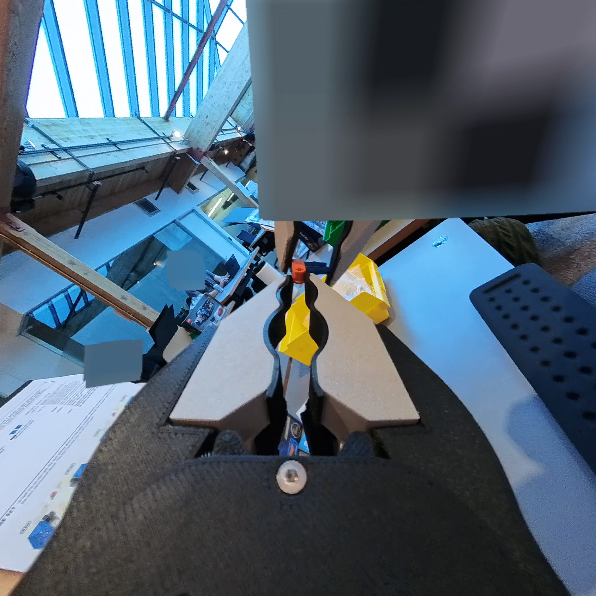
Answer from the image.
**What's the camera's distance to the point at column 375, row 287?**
605 mm

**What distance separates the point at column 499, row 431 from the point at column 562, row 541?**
98 mm

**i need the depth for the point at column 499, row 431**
299 mm

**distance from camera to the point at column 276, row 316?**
101 mm

